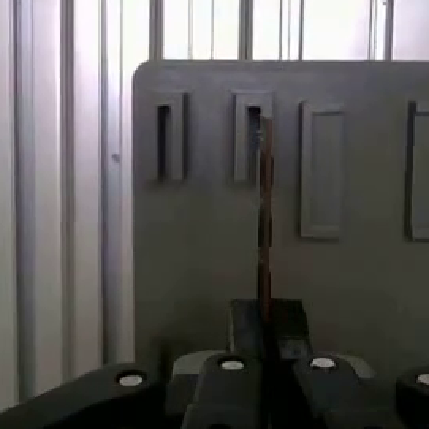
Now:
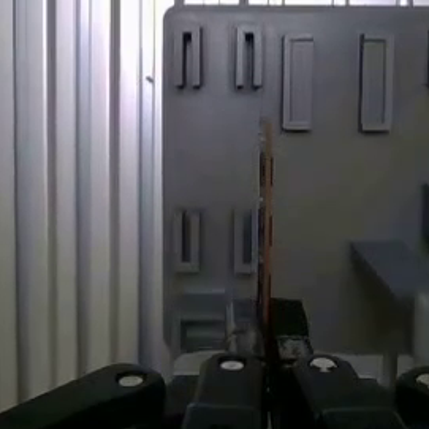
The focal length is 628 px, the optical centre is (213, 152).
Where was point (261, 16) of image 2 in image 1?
[271, 77]
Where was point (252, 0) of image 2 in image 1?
[257, 52]
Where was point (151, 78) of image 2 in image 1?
[117, 157]
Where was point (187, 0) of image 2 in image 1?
[167, 52]
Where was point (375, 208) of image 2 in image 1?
[427, 339]
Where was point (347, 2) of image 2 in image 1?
[390, 54]
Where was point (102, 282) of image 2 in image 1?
hidden
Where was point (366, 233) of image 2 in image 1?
hidden
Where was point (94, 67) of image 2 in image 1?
[38, 143]
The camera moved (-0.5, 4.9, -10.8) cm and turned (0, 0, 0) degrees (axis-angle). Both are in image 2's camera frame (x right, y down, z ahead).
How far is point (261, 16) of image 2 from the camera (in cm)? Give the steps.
Same point in image 1: (271, 77)
Lens distortion: small
With the camera's turn undone = (271, 77) rotated by (0, 0, 0) degrees = (271, 77)
Shift in y = 77 − 16 = 61 px
Pixels from centre = 77 − 152 = -75 px
Depth = (focal length × move down − pixels from centre × move ahead) / shift = (628 × 4.9 − (-75) × (-10.8)) / 61 = (3077.2 − 810) / 61 = 2267.2 / 61 = 37.2 cm
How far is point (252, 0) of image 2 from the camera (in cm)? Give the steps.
Same point in image 1: (257, 52)
Lens distortion: small
With the camera's turn undone = (257, 52) rotated by (0, 0, 0) degrees = (257, 52)
Shift in y = 52 − 0 = 52 px
Pixels from centre = 52 − 152 = -100 px
Depth = (focal length × move down − pixels from centre × move ahead) / shift = (628 × 4.9 − (-100) × (-10.8)) / 52 = (3077.2 − 1080) / 52 = 1997.2 / 52 = 38.4 cm
